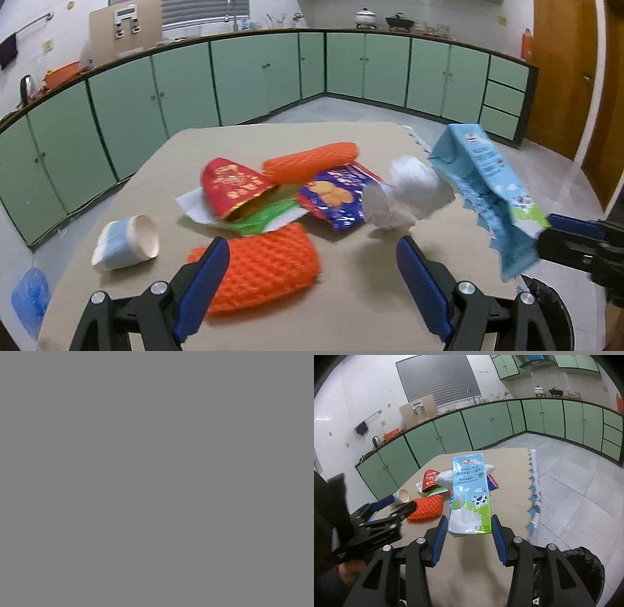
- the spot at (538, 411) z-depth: 159 centimetres
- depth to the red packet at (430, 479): 38 centimetres
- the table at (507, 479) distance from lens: 32 centimetres
